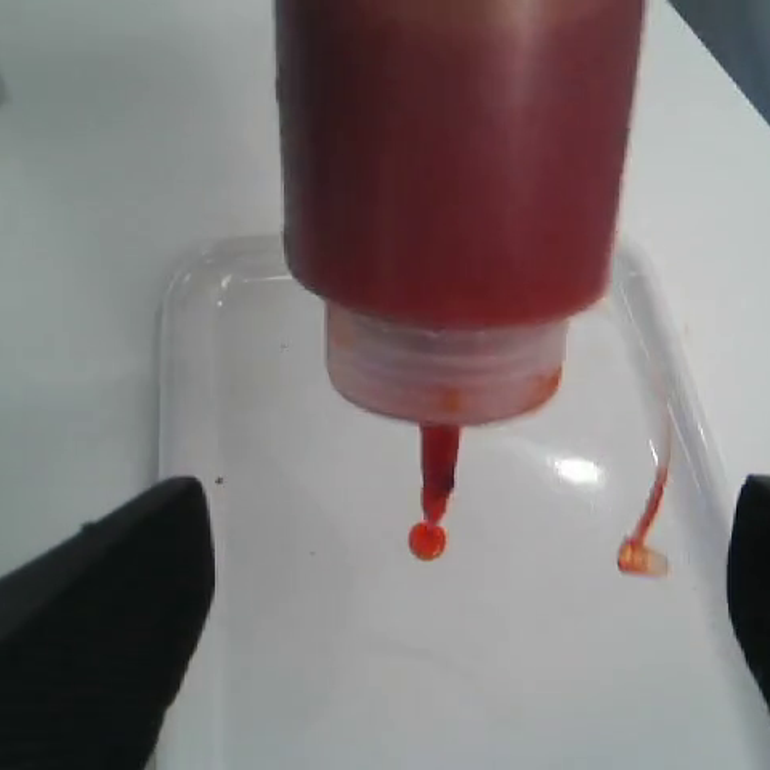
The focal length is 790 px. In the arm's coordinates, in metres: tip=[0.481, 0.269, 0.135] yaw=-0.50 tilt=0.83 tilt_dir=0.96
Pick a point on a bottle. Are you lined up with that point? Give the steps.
Bottle: pixel (459, 145)
Spot straight below the gripper: (394, 668)
Error right in the picture ≈ -0.007 m, ignoring height (the point only appears right of the landing spot because of the viewpoint)
Error up in the picture ≈ 0.056 m
Picture right, in the arm's axes = (cos(yaw), sin(yaw)) = (cos(-0.50), sin(-0.50)) = (0.878, -0.479)
Picture up, in the arm's axes = (-sin(yaw), cos(yaw)) = (0.479, 0.878)
Move = error right × picture right + error up × picture up = -0.007 × (0.878, -0.479) + 0.056 × (0.479, 0.878) = (0.021, 0.053) m
Target = tip + move = (0.481, 0.269) + (0.021, 0.053) = (0.502, 0.322) m
Distance to move = √(0.021² + 0.053²) = 0.057 m
Lined up (within 0.02 m)? 0.057 ≥ 0.02, so no
